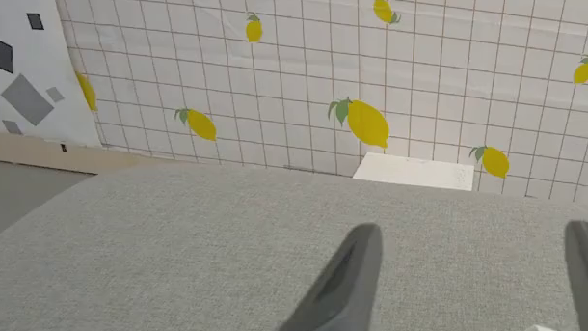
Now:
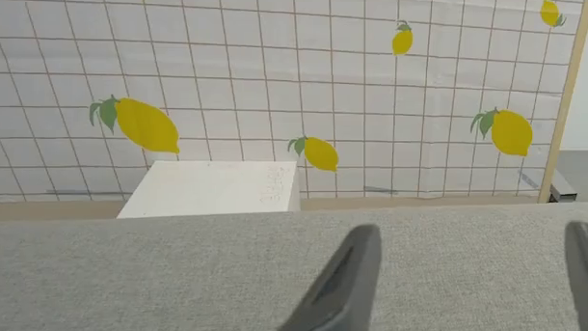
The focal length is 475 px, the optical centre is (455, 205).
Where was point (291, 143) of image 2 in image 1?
[473, 150]
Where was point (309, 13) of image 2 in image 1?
[510, 45]
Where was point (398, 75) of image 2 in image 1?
[574, 101]
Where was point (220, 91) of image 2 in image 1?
[427, 101]
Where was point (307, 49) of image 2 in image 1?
[502, 73]
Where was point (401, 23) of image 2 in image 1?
[585, 57]
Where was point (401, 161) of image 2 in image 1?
[562, 177]
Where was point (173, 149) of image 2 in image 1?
[383, 144]
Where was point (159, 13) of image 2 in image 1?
[396, 36]
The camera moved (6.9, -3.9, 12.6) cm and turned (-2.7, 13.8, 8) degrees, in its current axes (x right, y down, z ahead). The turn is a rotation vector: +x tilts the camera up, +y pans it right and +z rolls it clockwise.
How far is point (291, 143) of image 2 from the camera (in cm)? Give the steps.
Same point in image 1: (473, 150)
Lens distortion: small
Corrected for the turn = (473, 150) rotated by (2.7, -13.8, -8) degrees = (348, 132)
Shift in x = 348 - 291 = 57 px
Pixels from centre = 348 - 455 = -107 px
Depth = (focal length * move right - pixels from centre * move ahead) / shift = (475 * 6.9 - (-107) * 12.6) / 57 = (3277.5 - (-1348.2)) / 57 = 4625.7 / 57 = 81.2 cm
